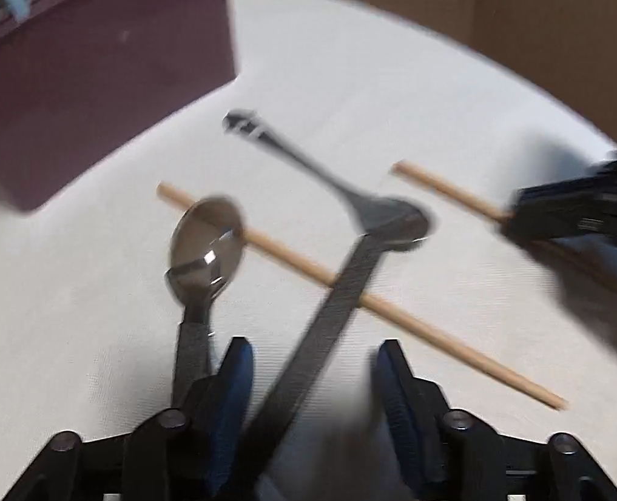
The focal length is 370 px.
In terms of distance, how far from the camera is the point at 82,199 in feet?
0.606

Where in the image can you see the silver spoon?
(206, 241)

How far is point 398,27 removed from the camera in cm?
28.8

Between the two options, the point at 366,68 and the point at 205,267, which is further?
the point at 366,68

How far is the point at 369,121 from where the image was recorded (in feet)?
0.679

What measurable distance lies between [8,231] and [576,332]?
31.0 cm

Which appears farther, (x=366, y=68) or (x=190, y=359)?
(x=366, y=68)

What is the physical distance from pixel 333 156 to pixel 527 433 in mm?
159

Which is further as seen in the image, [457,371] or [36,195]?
[36,195]

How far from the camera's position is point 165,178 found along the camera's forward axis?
0.618ft

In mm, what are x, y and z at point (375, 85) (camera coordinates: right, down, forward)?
(45, -110, 229)

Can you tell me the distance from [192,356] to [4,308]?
12.1cm

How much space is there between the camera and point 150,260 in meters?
0.160

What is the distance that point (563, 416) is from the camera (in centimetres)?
11.2

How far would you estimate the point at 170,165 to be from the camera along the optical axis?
0.194 metres

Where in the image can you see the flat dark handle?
[330, 307]

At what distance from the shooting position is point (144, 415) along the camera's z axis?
0.398 ft

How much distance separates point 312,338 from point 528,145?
0.176 meters

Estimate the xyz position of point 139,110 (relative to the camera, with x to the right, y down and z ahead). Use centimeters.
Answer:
(-10.3, -8.5, 20.0)
